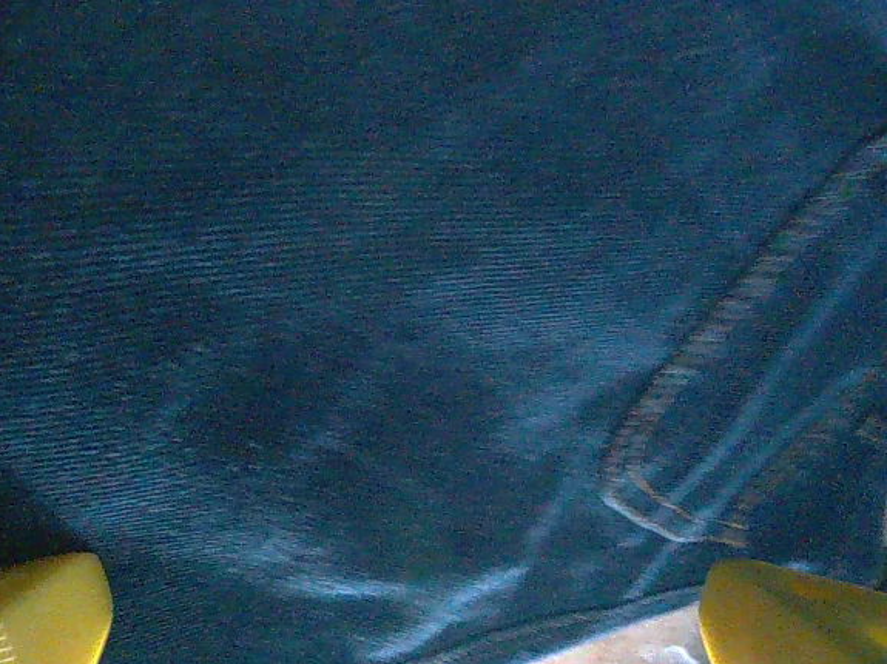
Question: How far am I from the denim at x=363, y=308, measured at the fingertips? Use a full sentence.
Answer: From the end effector fingertips to the denim at x=363, y=308 it is 44 millimetres.

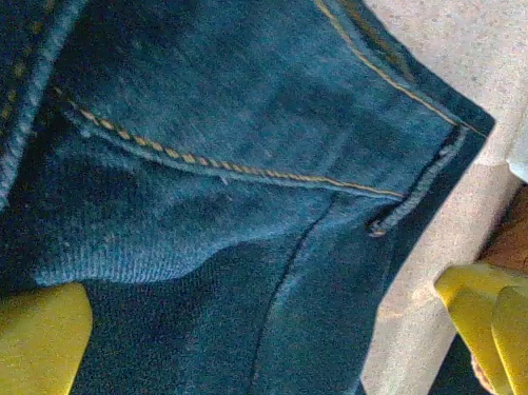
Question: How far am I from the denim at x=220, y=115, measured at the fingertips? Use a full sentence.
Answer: From the end effector fingertips to the denim at x=220, y=115 it is 49 millimetres.

